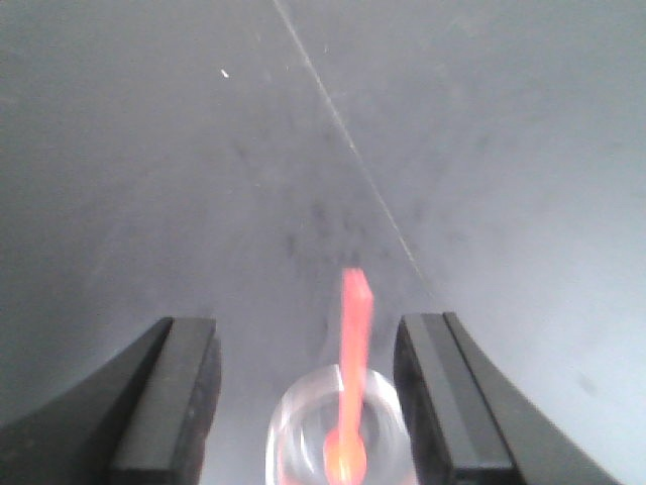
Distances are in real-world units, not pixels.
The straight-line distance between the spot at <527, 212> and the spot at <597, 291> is 2.0 inches.
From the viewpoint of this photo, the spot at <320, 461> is 9.2 inches away.
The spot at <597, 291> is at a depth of 10.1 inches.
